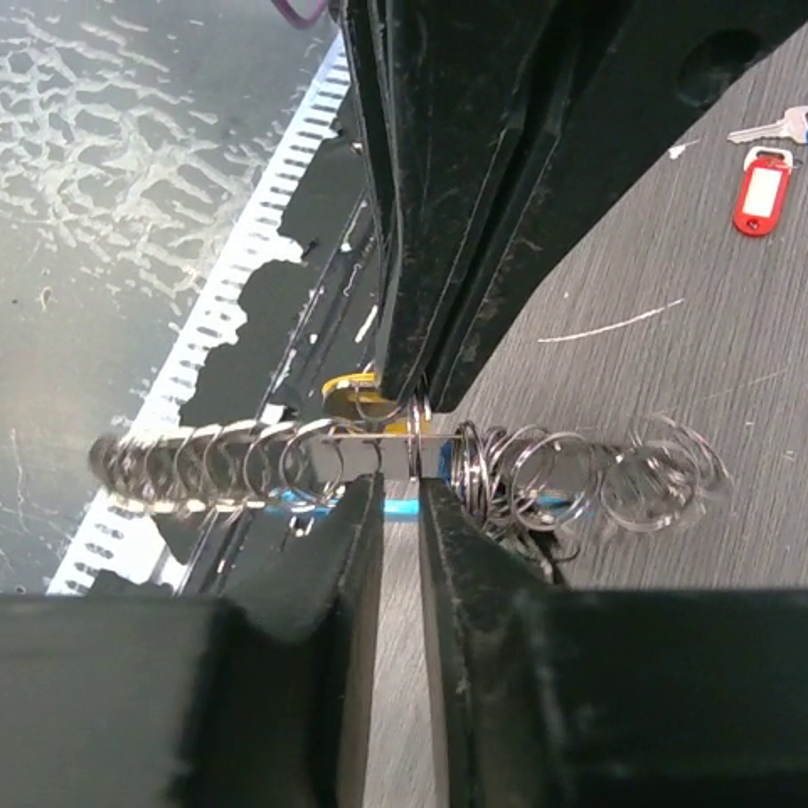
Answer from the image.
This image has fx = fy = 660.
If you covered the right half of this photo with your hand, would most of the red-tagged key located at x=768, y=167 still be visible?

No.

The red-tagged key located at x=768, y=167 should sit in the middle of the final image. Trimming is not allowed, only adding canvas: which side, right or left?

Right.

